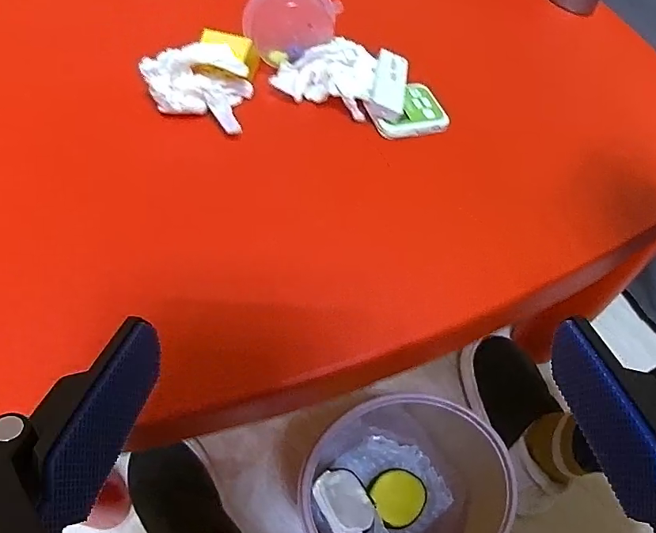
Is it the spot at (131,45) or the spot at (550,228) that's farther from the camera?
=> The spot at (131,45)
Kindly provide the distance between the spot at (395,304) and the spot at (305,197). Roughly is fine.
=> About 0.07 m
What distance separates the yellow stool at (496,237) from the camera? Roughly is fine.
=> Not in view
Point to a green-and-white box, then give the depth in m.
=> (415,115), 0.28 m
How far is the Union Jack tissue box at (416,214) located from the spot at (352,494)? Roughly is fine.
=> Can't see any Union Jack tissue box
